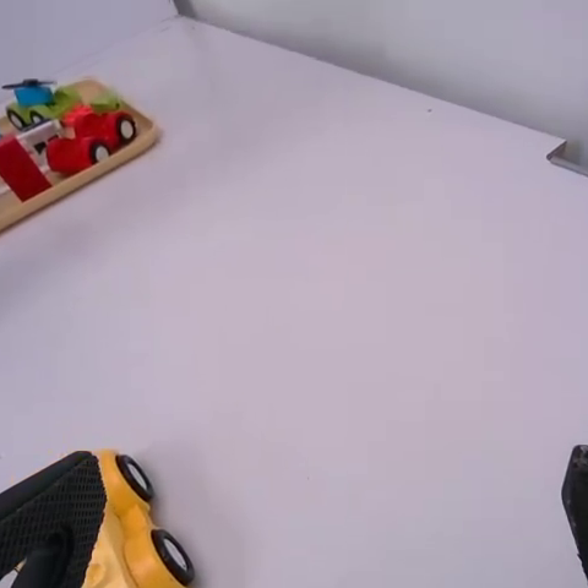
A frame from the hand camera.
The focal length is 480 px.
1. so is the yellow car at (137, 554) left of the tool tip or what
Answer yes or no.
Yes
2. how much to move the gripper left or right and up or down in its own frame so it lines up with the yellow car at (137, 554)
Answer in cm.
left by 7.9, then down by 10.7
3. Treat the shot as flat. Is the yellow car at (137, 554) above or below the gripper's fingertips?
Below
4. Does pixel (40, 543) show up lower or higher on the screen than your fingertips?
Lower
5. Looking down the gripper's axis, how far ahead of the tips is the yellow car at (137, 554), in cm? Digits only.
6.0
